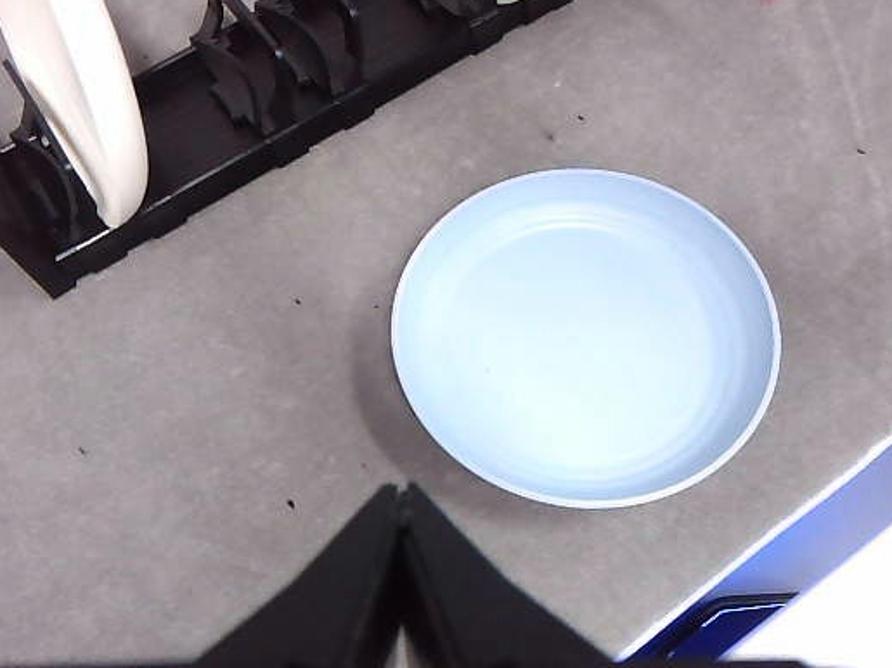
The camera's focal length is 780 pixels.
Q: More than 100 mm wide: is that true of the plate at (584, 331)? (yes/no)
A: yes
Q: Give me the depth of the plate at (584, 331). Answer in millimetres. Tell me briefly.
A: The camera is 432 mm from the plate at (584, 331).
